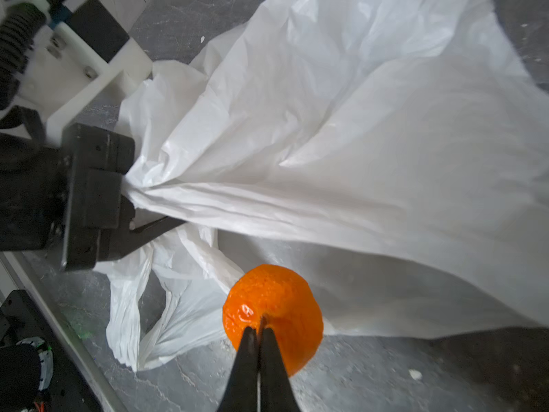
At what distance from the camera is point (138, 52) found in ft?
0.498

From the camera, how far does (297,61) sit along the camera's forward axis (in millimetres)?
151

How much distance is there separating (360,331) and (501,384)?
0.095m

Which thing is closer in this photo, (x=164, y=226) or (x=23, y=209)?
(x=23, y=209)

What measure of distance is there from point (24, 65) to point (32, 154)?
0.154 feet

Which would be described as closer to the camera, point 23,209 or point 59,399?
point 23,209

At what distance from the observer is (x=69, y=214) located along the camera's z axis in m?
0.101

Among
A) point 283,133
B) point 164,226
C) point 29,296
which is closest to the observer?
point 283,133

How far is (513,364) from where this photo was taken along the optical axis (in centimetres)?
17.5

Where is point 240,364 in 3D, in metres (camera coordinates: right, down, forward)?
(-0.011, 0.045, 0.069)

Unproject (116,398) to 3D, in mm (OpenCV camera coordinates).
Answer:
(-163, 186, 229)

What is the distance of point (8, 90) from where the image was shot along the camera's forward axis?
0.339 feet

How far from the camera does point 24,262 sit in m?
0.301

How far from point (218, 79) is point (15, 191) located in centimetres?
11.1

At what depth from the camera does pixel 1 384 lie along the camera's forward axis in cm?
20.5

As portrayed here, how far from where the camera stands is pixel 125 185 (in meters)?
0.118

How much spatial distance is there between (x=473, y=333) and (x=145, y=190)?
24.8 cm

